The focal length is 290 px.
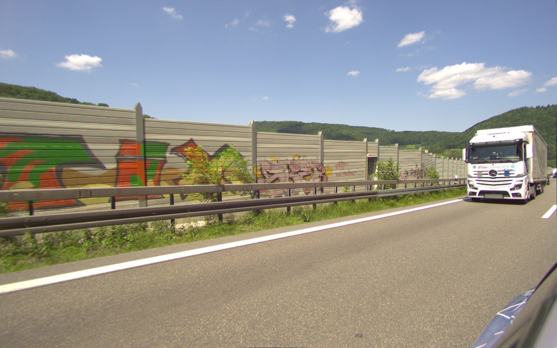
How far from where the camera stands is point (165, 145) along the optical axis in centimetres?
853

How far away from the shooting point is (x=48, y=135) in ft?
22.0

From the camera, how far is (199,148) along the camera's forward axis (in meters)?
8.13

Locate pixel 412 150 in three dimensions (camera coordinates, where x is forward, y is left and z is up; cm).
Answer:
(2021, -965, 135)

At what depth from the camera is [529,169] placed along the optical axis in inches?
566

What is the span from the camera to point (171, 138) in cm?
865

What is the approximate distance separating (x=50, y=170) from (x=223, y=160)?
420 cm

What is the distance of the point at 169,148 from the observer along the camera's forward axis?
8.61 metres

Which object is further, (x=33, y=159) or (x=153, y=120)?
(x=153, y=120)

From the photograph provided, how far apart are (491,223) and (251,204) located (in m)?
7.19

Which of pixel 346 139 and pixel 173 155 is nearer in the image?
pixel 173 155

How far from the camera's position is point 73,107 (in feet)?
23.0

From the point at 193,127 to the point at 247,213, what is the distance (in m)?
3.17

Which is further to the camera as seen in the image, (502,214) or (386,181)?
(386,181)

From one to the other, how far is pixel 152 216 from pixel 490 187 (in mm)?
16254

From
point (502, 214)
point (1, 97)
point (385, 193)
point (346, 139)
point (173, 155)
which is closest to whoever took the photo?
point (1, 97)

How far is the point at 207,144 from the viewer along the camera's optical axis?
31.0ft

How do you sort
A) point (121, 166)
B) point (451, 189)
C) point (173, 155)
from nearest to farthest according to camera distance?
point (121, 166) → point (173, 155) → point (451, 189)

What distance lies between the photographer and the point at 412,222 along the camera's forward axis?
28.2 ft

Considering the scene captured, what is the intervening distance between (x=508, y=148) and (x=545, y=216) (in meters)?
7.75

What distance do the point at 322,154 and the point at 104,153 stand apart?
8.88m

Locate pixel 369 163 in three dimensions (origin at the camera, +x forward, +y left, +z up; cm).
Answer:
(1657, -547, 42)

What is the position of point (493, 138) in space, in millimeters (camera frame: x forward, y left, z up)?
(15046, -11429, 1614)
